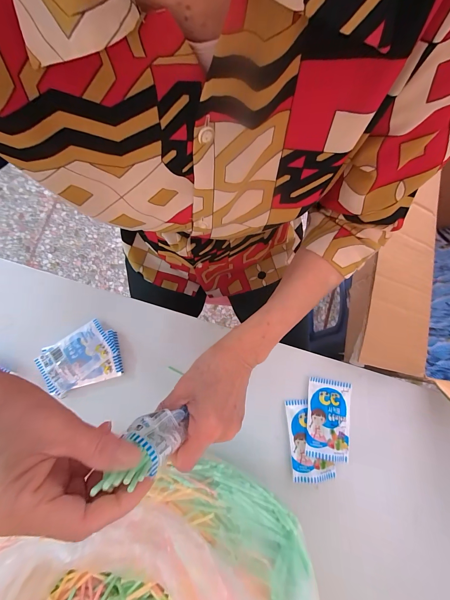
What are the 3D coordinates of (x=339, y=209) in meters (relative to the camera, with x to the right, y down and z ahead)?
(0.123, -0.097, 0.286)

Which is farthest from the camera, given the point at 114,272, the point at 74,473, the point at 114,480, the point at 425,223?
the point at 114,272

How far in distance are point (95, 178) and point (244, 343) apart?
8.00 inches

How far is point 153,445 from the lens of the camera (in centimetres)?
21.0

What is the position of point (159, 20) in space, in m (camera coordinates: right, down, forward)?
(-0.036, -0.156, 0.148)

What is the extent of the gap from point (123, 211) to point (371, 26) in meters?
0.231

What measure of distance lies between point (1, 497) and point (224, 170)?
261 millimetres

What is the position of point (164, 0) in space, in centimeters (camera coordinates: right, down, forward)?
(-3.3, -16.3, 14.5)

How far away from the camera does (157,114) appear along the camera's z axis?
201 mm

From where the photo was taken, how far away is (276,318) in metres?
0.272

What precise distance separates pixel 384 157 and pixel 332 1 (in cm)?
11.9

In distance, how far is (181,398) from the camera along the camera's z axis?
0.820ft

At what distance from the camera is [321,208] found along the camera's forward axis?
0.315 m

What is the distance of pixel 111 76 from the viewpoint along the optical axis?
0.183 m

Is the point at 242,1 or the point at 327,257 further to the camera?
the point at 327,257

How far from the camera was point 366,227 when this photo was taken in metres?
0.284

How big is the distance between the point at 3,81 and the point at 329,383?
45.3 centimetres

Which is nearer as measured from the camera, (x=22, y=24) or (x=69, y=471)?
(x=22, y=24)

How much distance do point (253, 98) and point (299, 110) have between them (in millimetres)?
38

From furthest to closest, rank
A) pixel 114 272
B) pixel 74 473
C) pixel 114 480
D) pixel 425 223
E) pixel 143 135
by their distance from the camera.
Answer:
pixel 114 272 → pixel 425 223 → pixel 143 135 → pixel 74 473 → pixel 114 480

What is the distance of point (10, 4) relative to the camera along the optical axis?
14.4 centimetres

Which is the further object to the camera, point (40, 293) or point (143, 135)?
point (40, 293)

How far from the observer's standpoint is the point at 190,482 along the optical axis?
0.282 metres
